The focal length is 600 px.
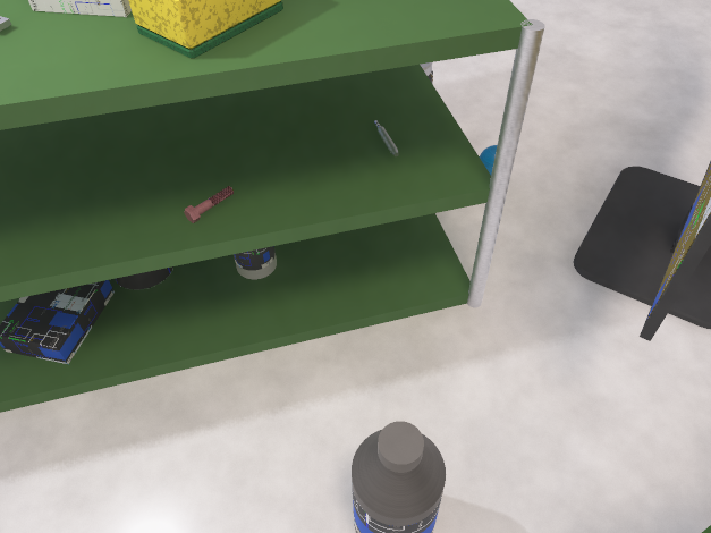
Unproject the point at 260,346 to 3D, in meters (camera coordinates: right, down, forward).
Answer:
(-0.096, 0.081, 0.607)

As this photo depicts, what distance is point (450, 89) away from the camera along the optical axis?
924 millimetres

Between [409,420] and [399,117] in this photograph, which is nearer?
[409,420]

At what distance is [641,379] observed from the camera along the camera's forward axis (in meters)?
0.583

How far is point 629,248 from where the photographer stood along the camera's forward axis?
684 millimetres

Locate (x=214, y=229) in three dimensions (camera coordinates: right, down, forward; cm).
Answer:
(-11.6, -3.0, 49.9)

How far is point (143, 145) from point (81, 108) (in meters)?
0.202

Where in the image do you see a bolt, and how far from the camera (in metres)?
(206, 204), 0.505 metres

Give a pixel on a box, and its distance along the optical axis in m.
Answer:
(53, 321), 0.587 m

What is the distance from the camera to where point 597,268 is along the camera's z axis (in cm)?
66.6

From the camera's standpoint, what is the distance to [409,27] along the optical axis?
16.38 inches

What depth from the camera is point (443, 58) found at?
0.417 m

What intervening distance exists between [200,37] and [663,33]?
3.054 feet

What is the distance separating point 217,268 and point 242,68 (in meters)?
0.322

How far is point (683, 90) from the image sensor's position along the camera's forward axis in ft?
2.992

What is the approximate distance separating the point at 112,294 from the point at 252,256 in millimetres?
157

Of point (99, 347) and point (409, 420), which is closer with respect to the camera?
point (409, 420)

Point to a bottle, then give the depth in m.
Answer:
(396,491), 0.395 m

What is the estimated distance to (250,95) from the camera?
0.627 metres

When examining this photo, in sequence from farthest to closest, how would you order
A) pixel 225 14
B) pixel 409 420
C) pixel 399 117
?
1. pixel 399 117
2. pixel 409 420
3. pixel 225 14
